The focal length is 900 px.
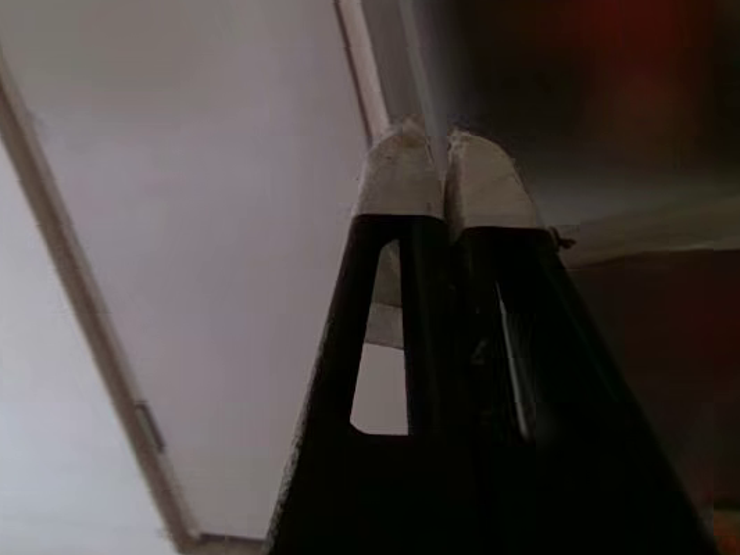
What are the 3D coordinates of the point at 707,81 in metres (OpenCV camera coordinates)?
(0.292, -0.170, 0.770)

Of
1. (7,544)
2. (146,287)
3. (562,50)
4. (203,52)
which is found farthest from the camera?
(7,544)

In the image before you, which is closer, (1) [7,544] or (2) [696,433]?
(2) [696,433]

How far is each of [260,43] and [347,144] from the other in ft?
0.54

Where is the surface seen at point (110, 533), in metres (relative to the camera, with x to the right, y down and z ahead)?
(-0.469, 0.461, 1.685)

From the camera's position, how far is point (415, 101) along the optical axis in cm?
80.4

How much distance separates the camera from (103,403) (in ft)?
4.90

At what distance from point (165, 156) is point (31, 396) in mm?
570

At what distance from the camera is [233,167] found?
1191 mm

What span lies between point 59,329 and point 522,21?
3.091 ft

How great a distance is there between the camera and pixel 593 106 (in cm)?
81.9

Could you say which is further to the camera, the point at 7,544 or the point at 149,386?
the point at 7,544

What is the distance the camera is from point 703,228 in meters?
0.80

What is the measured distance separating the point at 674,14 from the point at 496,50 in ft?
0.52

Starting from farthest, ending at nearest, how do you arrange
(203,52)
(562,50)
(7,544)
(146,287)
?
(7,544)
(146,287)
(203,52)
(562,50)

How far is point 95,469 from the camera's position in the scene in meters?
1.60

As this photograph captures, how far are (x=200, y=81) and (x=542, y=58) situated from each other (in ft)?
1.62

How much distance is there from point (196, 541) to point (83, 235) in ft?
2.04

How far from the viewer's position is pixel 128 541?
1.69 meters

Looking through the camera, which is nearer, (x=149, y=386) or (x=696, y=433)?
(x=696, y=433)

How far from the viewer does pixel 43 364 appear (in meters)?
1.49

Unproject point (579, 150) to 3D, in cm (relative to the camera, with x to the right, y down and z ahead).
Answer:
(19.8, -12.1, 84.7)

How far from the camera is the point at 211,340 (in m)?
1.38
